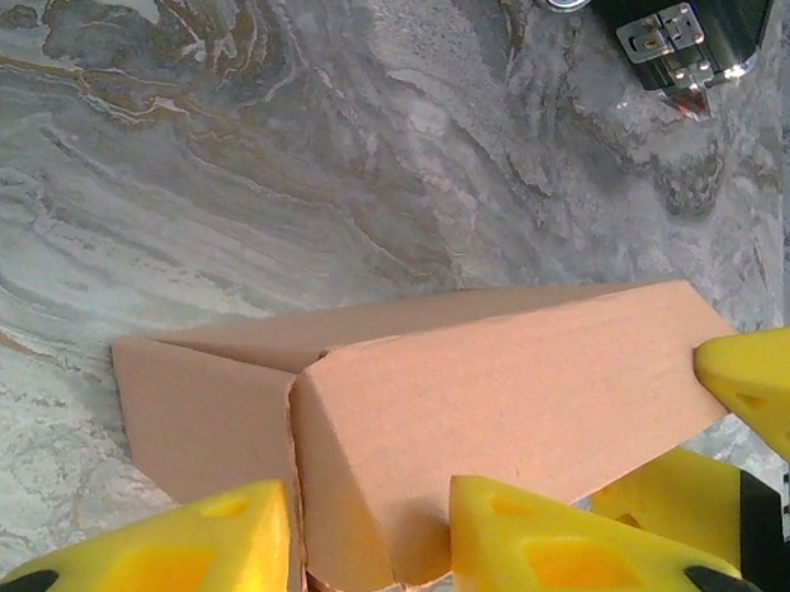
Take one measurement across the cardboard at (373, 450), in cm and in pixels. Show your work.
True size ≈ 15.3 cm
Opposite edges: (154, 480), (718, 403)
Size in the image = √((718 - 154)² + (480 - 403)²) = 569 px
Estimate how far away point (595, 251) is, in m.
0.34
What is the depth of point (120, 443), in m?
0.18
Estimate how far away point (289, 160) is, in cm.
22.0
